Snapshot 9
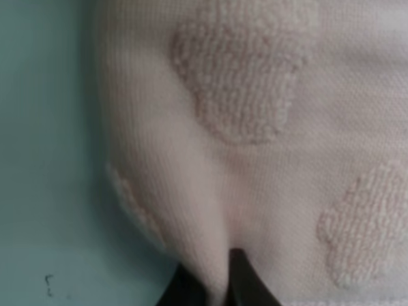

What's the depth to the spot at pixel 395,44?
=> 101 mm
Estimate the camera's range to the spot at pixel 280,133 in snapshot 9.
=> 104 mm
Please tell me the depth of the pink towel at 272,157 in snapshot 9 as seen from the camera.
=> 107 mm
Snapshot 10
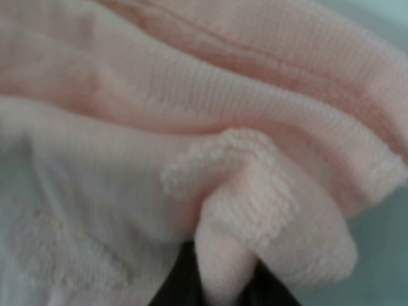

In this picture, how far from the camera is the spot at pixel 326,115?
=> 100 mm
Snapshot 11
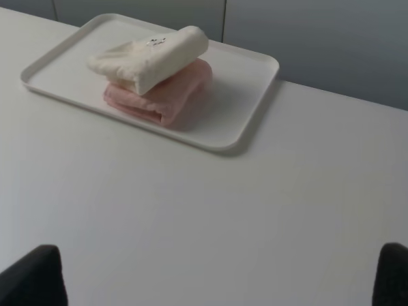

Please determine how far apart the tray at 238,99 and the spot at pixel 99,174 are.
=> 261 mm
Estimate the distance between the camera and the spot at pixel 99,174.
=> 547 mm
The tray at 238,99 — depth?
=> 674 mm
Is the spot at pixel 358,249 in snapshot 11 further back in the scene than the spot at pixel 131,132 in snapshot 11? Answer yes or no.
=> no
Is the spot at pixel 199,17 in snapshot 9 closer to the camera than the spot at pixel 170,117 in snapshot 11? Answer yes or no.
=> yes
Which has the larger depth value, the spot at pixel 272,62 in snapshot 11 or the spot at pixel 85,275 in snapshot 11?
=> the spot at pixel 272,62 in snapshot 11
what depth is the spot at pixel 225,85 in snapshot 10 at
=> 100 mm
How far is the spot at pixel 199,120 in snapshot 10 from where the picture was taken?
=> 105 mm
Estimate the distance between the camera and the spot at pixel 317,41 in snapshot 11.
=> 768 mm
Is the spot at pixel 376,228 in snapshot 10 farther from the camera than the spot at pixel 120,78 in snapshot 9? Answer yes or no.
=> yes
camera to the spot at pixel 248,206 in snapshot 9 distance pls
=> 109 mm
